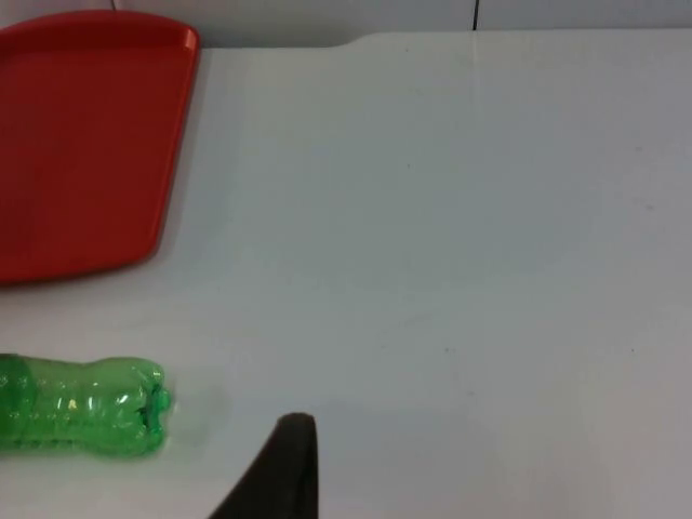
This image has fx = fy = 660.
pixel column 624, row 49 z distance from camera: 0.685m
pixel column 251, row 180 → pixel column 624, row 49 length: 0.412m
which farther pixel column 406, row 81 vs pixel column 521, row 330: Pixel column 406, row 81
